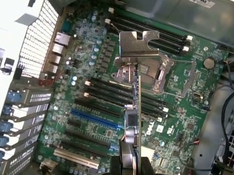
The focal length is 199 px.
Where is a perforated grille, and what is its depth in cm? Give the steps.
Pixel: (39, 40)
Edge pixels: (26, 76), (49, 2)
Size in the image = √((49 - 26)² + (76 - 2)²) = 77 px
True size ≈ 10.8 cm
Distance from the camera = focal length × true size / size in the image = 199 × 10.8 / 77 = 27.9 cm
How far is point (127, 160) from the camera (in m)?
0.135
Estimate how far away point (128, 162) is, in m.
0.133
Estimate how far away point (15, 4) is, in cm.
38.0
